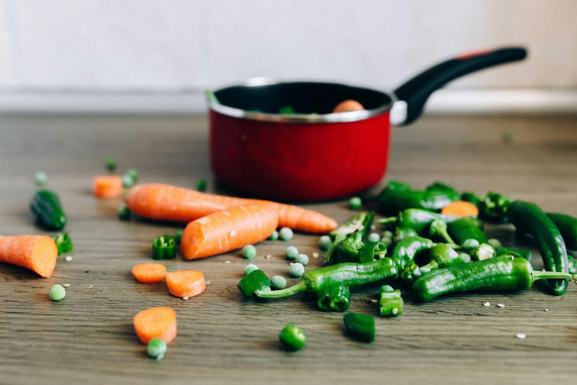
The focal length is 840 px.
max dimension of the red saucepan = 27.3 cm
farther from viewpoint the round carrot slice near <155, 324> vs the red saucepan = The red saucepan
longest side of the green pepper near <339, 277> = 9.6 cm
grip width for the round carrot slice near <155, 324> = 2.6 cm
